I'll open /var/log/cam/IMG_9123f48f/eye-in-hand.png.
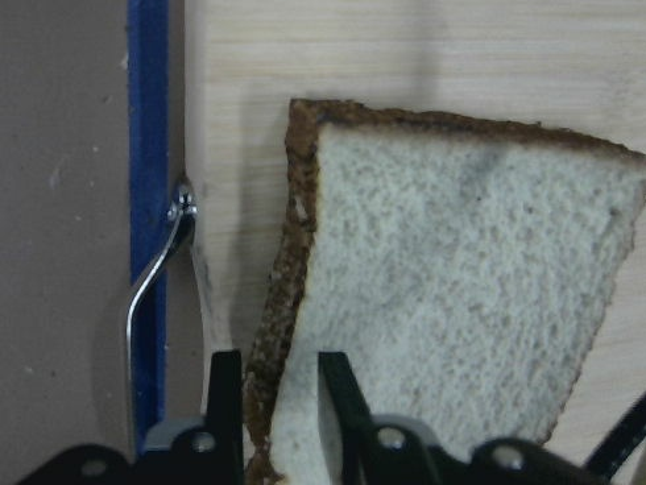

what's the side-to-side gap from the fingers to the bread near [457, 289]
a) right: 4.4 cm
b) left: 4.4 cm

a) right: 4.4 cm

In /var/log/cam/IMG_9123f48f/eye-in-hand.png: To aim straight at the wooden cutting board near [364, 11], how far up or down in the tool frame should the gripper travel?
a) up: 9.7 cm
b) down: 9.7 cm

a) up: 9.7 cm

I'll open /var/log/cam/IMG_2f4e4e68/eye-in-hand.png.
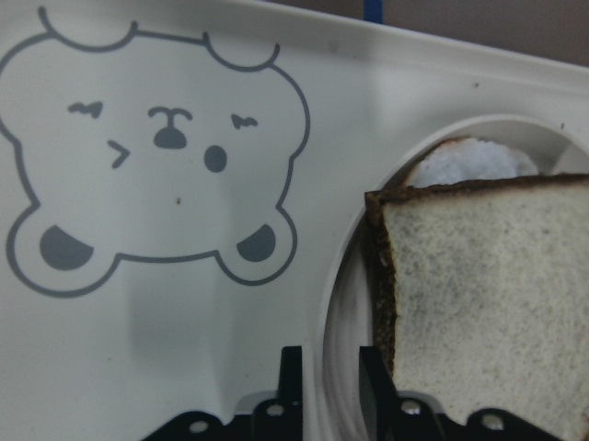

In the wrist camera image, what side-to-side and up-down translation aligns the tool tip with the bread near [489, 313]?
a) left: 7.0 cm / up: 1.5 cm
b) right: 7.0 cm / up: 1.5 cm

b) right: 7.0 cm / up: 1.5 cm

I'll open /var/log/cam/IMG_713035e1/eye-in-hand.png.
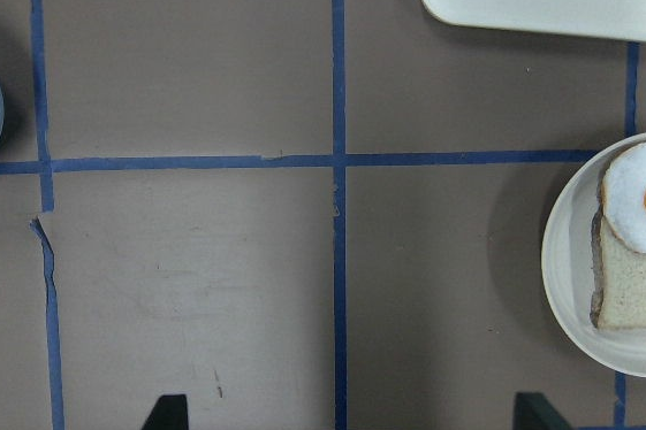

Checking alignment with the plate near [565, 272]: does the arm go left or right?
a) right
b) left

a) right

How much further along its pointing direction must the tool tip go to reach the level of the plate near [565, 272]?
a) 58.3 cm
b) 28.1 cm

b) 28.1 cm

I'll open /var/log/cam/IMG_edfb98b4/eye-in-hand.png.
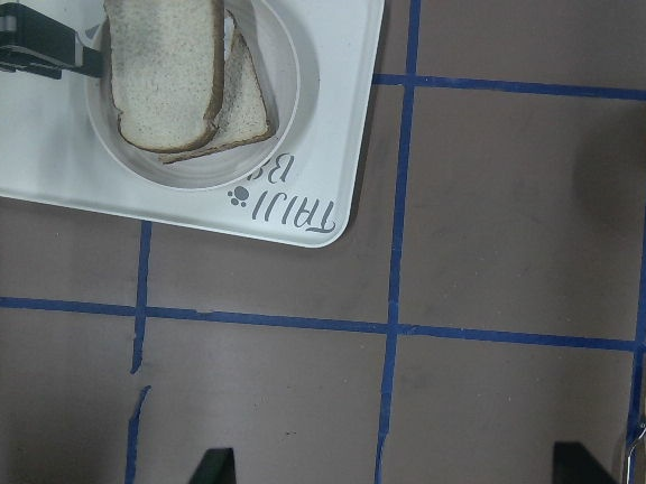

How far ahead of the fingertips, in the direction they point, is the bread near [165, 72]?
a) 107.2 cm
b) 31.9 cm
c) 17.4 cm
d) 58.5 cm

b) 31.9 cm

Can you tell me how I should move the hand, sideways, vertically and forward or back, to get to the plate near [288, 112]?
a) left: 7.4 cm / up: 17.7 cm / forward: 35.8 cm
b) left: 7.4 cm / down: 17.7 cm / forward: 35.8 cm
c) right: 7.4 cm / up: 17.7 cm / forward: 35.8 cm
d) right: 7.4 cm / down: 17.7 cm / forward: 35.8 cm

a) left: 7.4 cm / up: 17.7 cm / forward: 35.8 cm

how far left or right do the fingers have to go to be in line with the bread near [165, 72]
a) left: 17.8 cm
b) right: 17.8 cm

a) left: 17.8 cm

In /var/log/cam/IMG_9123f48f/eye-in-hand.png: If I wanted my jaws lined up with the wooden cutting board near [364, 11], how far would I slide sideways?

right: 1.9 cm

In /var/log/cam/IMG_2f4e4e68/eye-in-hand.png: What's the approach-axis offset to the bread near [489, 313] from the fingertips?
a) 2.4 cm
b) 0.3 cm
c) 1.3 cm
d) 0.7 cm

a) 2.4 cm

